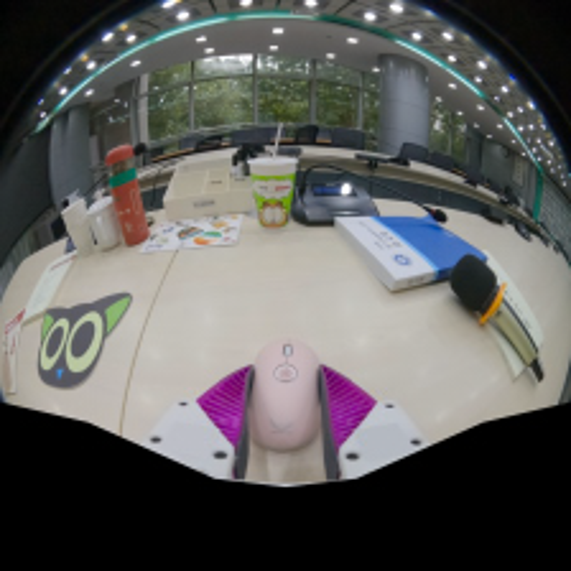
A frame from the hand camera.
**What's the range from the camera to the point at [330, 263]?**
I'd estimate 33.8 centimeters.

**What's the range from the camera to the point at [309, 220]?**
I'd estimate 43.0 centimeters.

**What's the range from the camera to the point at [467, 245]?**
I'd estimate 35.3 centimeters.

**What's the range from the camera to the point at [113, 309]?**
I'd estimate 25.0 centimeters.

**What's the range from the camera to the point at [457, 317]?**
I'd estimate 24.7 centimeters.

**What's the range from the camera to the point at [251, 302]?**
I'd estimate 27.3 centimeters.

